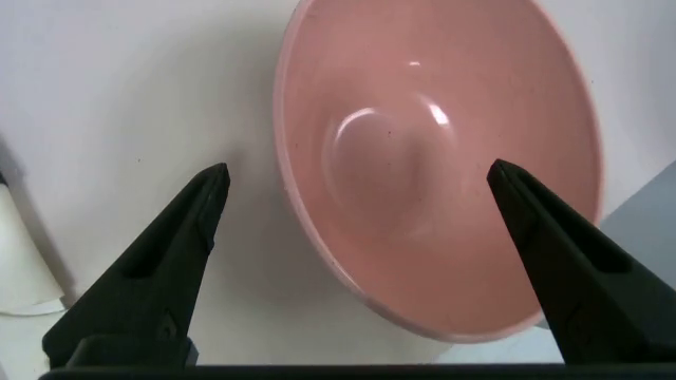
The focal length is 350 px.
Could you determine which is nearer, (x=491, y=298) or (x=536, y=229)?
(x=536, y=229)

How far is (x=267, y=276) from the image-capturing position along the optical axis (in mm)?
177

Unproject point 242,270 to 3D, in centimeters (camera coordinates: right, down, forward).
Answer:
(-4.7, 3.9, 17.3)

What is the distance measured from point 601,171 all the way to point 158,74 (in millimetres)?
214

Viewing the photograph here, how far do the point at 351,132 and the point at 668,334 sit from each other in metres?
0.15

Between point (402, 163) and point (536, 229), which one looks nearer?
point (536, 229)

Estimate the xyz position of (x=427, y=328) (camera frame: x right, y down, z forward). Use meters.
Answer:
(0.032, 0.048, 0.122)

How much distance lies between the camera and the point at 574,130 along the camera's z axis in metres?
0.16

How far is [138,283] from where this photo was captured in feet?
0.25

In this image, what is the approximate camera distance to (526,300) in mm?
139

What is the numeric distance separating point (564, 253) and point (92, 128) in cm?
19.1

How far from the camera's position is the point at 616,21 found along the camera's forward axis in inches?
12.76

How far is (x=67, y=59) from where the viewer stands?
0.16m

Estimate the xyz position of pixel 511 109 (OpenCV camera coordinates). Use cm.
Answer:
(9.2, -4.4, 18.0)

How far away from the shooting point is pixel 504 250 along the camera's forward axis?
6.41 inches

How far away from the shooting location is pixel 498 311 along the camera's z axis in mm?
137

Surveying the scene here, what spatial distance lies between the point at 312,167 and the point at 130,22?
11.5cm

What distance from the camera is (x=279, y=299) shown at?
17.8cm

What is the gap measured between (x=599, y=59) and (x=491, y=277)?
275mm

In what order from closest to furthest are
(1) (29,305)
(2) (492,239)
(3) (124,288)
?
(3) (124,288) → (1) (29,305) → (2) (492,239)

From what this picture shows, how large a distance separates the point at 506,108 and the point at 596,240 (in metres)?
0.11

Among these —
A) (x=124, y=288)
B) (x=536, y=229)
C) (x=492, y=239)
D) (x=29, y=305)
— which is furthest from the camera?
(x=492, y=239)

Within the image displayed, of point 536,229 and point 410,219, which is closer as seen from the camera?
point 536,229
